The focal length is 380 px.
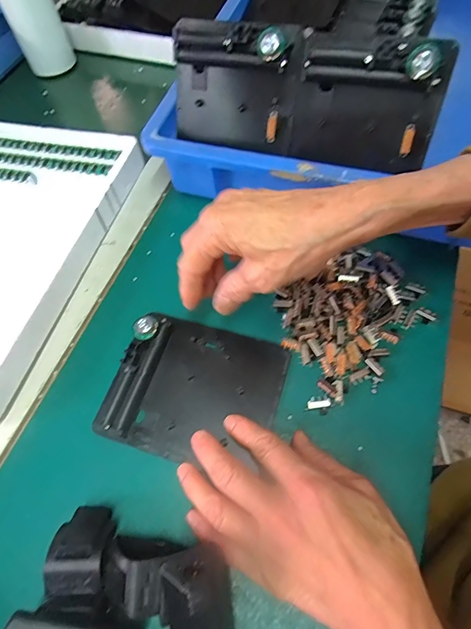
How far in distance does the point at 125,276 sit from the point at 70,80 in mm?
422

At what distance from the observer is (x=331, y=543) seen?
0.676 feet

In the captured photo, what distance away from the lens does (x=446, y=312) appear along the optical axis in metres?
0.32

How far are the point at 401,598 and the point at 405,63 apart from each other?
0.34 m

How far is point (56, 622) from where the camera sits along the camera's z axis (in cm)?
20.6

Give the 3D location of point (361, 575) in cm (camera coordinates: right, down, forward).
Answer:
(6.7, 13.9, 20.0)

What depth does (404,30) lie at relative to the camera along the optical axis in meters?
0.41

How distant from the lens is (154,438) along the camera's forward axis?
0.928 ft

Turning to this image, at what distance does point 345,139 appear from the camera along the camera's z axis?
12.60 inches

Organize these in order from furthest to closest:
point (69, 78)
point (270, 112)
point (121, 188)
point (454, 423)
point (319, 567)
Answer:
point (454, 423)
point (69, 78)
point (121, 188)
point (270, 112)
point (319, 567)

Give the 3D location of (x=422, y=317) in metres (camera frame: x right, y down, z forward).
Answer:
(0.155, 0.002, 0.313)

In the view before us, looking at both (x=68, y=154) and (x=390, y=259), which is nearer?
(x=390, y=259)

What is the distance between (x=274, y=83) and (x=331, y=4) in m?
0.23

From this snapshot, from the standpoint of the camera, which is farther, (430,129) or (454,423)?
(454,423)

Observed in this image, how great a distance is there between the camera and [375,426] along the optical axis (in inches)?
11.00

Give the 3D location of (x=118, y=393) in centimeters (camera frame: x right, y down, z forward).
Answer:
(-9.0, 6.1, 29.0)

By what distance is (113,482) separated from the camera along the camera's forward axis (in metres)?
0.29

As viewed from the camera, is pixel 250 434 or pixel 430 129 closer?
pixel 250 434

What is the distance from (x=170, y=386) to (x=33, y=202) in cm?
25.9

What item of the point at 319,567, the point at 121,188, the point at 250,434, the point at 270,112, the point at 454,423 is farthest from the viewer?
the point at 454,423

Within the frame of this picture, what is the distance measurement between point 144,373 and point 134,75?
47.0 cm

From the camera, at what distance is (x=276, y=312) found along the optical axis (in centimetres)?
33.0

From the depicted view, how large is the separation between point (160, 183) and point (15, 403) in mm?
258
